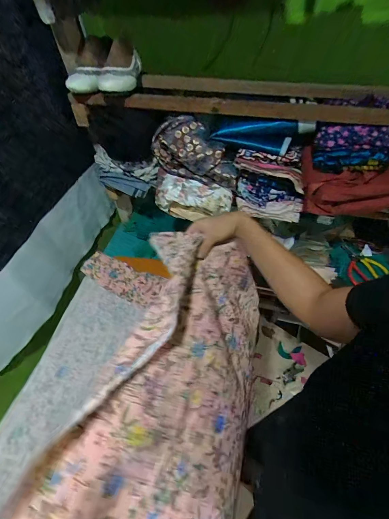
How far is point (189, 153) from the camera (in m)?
0.656
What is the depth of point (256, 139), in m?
0.636
